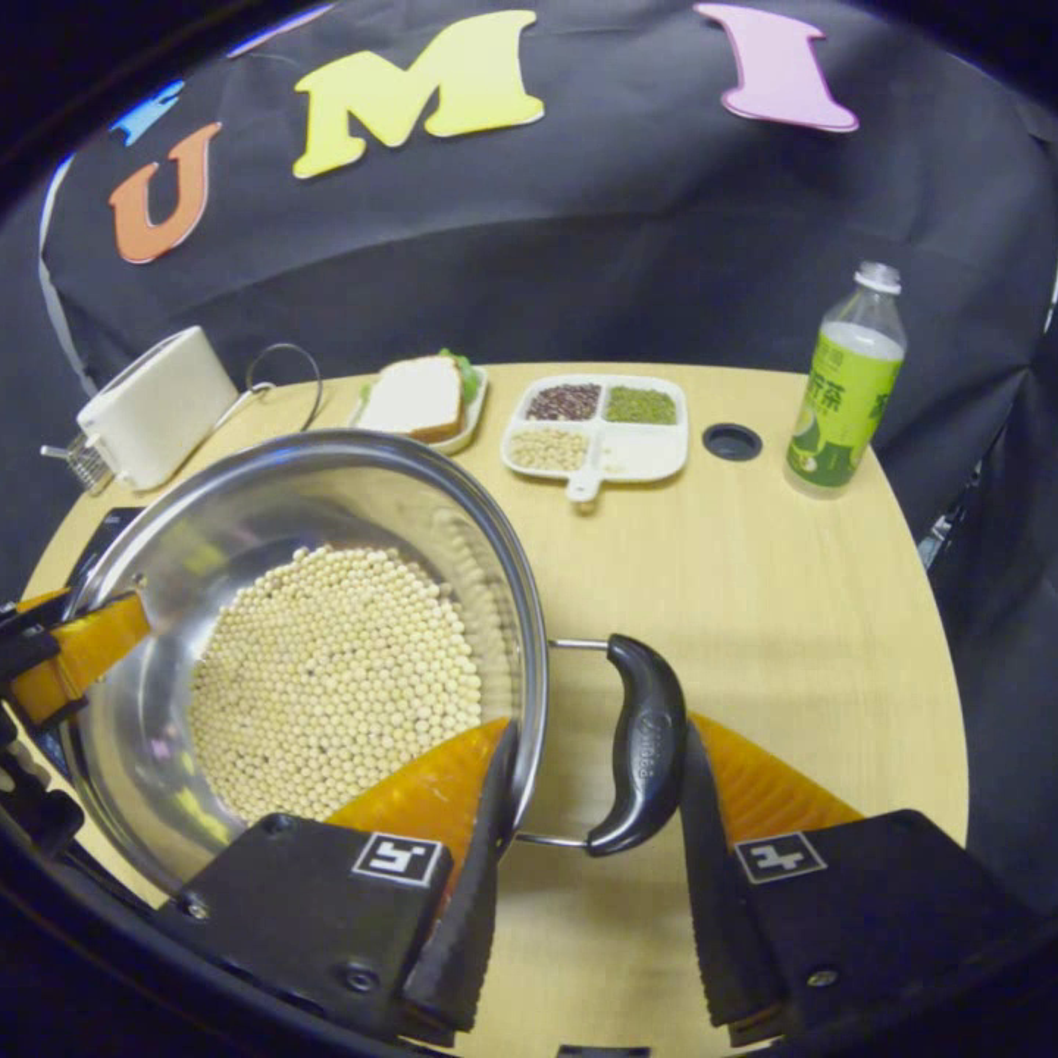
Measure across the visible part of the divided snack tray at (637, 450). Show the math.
True size ≈ 16.6 cm
Opposite edges: (503, 438), (689, 438)
Size in pixels = 689 - 503 = 186 px
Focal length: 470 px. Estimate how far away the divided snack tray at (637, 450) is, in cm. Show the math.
Distance = focal length * true size / size in pixels = 470 * 16.6 / 186 = 41.9 cm
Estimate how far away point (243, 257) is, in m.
0.46
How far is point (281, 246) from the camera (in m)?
0.46
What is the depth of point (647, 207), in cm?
44.1
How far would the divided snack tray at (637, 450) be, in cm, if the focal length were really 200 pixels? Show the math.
Distance = focal length * true size / size in pixels = 200 * 16.6 / 186 = 17.8 cm
